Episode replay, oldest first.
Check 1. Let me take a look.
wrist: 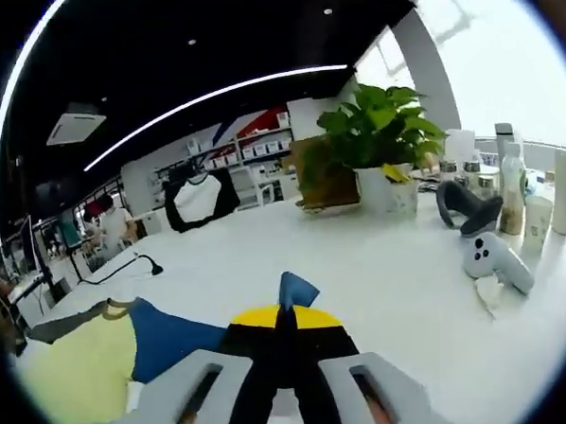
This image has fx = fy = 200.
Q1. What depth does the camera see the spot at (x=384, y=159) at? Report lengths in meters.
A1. ~0.45 meters

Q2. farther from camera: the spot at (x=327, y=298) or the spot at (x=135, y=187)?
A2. the spot at (x=135, y=187)

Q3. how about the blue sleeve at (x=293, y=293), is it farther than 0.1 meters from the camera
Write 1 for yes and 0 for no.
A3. 1

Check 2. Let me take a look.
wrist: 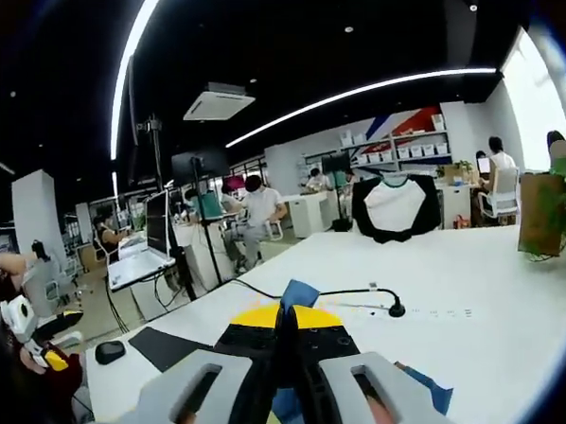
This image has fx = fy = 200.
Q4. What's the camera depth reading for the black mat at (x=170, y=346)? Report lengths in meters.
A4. ~0.32 meters

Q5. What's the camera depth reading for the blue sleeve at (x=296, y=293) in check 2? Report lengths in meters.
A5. ~0.13 meters

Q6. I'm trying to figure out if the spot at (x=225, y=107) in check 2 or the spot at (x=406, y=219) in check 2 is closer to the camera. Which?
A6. the spot at (x=406, y=219) in check 2

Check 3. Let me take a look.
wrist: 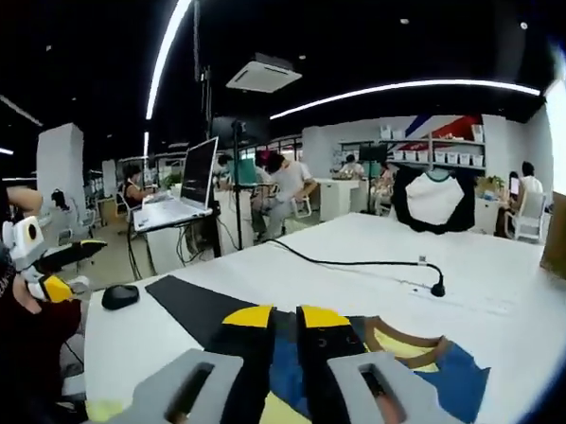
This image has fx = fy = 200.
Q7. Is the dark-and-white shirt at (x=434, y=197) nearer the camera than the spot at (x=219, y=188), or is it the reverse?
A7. the dark-and-white shirt at (x=434, y=197)

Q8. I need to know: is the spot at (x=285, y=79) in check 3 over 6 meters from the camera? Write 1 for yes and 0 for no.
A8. 0

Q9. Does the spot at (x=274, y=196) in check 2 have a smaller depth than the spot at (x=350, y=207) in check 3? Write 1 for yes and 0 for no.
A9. 1

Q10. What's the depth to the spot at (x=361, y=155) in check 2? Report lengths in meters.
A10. ~4.74 meters

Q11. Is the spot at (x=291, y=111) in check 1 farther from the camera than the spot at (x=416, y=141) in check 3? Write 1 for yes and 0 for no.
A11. 1

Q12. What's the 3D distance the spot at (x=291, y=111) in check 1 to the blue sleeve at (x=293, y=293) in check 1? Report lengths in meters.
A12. ~5.31 meters

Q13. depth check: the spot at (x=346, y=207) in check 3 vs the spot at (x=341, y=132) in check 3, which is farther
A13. the spot at (x=341, y=132) in check 3

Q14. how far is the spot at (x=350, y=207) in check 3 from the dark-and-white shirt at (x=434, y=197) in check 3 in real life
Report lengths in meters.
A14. ~2.99 meters

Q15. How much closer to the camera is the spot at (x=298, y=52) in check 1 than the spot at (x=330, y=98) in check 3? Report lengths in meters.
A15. 1.14 meters

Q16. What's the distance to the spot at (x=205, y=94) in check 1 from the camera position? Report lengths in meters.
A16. ~3.10 meters

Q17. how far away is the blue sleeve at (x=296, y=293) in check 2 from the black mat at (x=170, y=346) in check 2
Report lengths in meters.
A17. ~0.41 meters

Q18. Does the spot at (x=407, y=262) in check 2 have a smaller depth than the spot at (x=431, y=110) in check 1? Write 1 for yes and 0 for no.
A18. 1

